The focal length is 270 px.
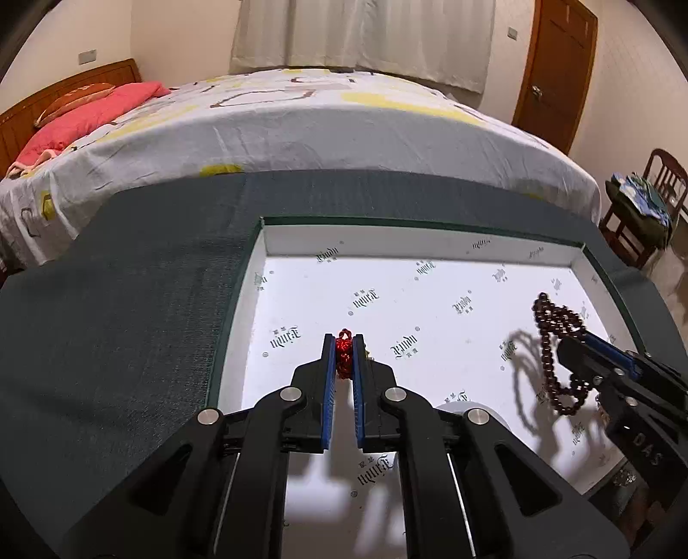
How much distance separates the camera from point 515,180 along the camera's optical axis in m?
0.39

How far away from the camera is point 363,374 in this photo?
0.08m

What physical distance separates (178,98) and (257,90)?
16.99 inches

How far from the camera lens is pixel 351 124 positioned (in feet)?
1.13

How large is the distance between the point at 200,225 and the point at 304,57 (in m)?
1.60

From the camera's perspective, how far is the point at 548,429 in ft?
0.36

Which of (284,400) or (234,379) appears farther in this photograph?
(234,379)

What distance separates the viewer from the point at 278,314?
16.4cm

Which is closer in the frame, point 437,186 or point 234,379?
point 234,379

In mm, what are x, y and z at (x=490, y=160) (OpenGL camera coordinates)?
(250, 200, -371)

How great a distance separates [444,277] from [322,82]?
77.3 centimetres

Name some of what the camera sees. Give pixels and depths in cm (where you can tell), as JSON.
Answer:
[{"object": "small red knotted ornament", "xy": [343, 354], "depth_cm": 11.2}, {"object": "dark red bead string", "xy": [548, 357]}, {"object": "white-lined box", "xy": [412, 296], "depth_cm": 18.2}]

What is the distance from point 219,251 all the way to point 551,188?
58.5 cm

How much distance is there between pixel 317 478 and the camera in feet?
0.33

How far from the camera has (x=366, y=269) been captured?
0.20 meters

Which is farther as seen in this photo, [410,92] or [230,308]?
[410,92]

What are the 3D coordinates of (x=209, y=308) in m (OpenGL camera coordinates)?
(-0.093, -0.021, -0.164)

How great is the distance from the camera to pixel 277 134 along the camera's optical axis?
346mm
